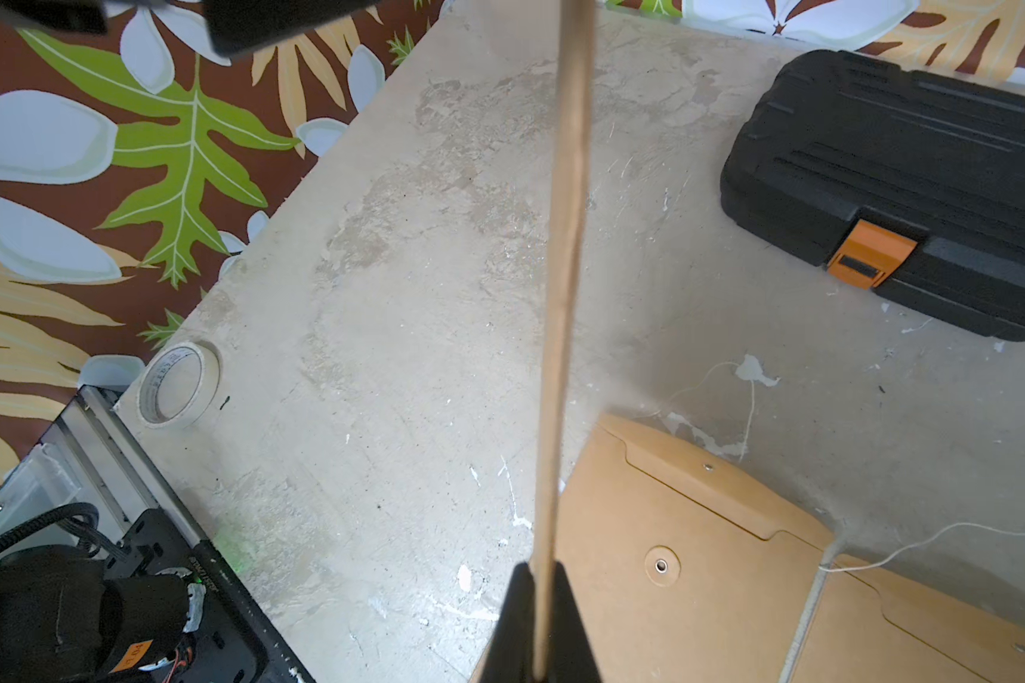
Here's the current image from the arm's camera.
camera to the orange latch distance pls
In inches, please. Leave out the unit. 11.2
Before I pick it up, is the orange latch wider than 3 in? No
What distance is the black case from the camera at? In inches, please. Leave out the unit. 10.8
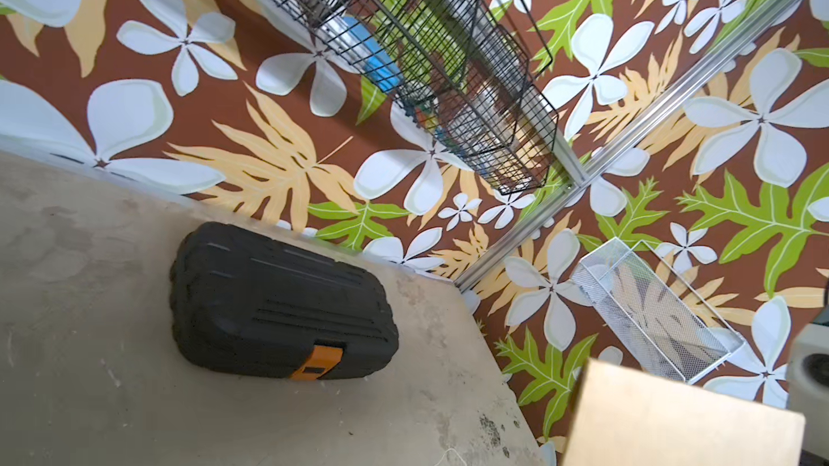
camera to the black case distance pls
In inches, please. Leave out the unit. 15.0
Before I pick it up, is the black case wider than 3 in? Yes
